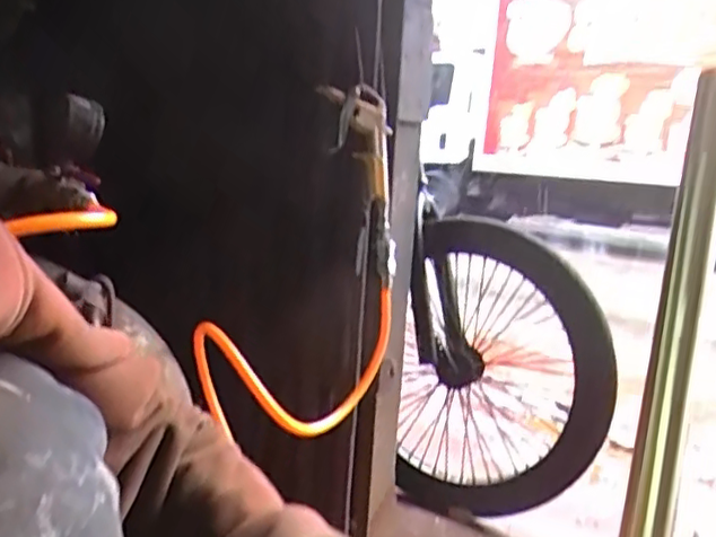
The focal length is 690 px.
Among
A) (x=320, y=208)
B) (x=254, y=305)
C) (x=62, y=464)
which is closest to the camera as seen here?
(x=62, y=464)

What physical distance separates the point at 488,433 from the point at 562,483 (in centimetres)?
13.3

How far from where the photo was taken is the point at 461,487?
3.722ft

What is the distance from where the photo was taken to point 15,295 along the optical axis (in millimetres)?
207

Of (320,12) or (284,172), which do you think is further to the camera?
(284,172)

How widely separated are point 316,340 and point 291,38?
0.35 metres

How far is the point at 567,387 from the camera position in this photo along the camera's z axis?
1.05m

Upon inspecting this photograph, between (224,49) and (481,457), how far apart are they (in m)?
0.74

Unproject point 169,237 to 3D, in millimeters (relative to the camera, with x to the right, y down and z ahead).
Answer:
(-251, -41, 924)

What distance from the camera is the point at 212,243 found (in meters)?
0.90

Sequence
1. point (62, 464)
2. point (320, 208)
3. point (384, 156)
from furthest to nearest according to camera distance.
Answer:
point (320, 208)
point (384, 156)
point (62, 464)

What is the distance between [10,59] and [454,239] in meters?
0.71

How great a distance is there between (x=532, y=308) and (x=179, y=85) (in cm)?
62.5

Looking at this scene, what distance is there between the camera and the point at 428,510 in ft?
3.81

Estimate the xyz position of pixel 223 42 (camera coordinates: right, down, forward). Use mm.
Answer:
(-158, -265, 812)

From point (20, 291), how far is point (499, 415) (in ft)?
3.21

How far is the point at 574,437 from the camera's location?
1059 mm

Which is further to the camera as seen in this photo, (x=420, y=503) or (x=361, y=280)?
(x=420, y=503)

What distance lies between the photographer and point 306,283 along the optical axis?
83.3 centimetres

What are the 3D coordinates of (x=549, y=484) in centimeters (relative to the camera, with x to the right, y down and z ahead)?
(29.6, 33.4, 107.1)

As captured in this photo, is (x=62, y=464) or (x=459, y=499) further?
(x=459, y=499)

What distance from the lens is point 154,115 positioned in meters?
0.89

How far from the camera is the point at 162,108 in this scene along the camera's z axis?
2.903 feet
